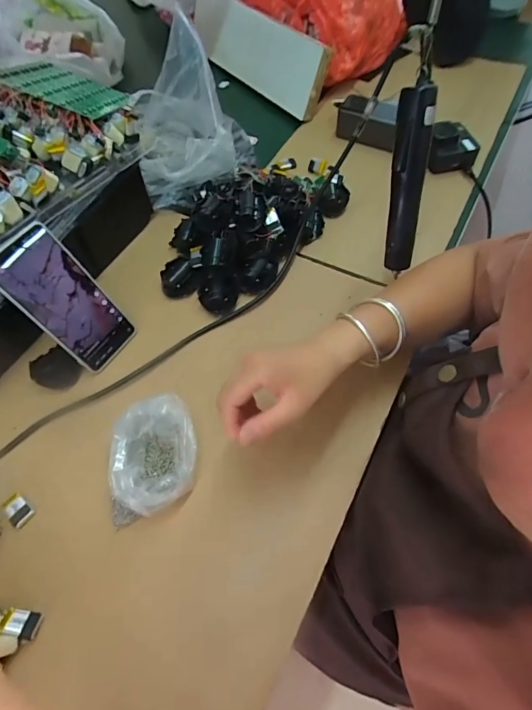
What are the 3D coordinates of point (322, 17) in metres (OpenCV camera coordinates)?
(0.108, -0.643, 0.780)

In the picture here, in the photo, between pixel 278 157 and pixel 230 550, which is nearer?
pixel 230 550

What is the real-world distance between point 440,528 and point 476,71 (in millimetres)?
935

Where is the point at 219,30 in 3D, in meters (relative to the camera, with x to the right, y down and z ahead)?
(-0.096, -0.667, 0.839)

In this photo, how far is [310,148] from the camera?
0.709m

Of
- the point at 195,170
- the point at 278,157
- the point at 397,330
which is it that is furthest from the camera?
the point at 278,157

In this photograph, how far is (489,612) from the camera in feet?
0.766

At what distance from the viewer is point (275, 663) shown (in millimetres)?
386

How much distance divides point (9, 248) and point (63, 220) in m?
0.086

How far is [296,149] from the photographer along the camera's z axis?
2.320ft

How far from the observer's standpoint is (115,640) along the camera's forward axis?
37.3 cm

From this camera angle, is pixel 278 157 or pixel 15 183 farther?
pixel 278 157

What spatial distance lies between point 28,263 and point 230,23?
0.722 meters

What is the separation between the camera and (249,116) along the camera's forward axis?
0.950 metres

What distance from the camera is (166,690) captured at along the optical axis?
0.355 m

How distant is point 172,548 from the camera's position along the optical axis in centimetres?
44.0

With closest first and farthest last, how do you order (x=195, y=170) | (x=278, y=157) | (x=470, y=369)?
(x=470, y=369), (x=195, y=170), (x=278, y=157)

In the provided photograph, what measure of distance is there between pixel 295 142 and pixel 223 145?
17.6 cm

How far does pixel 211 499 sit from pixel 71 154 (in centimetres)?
42.0

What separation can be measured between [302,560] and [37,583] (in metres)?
0.264

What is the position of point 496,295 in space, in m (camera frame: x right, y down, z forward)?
(0.212, -0.054, 0.376)

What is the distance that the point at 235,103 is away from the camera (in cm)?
92.5

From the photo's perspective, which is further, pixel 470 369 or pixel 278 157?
pixel 278 157
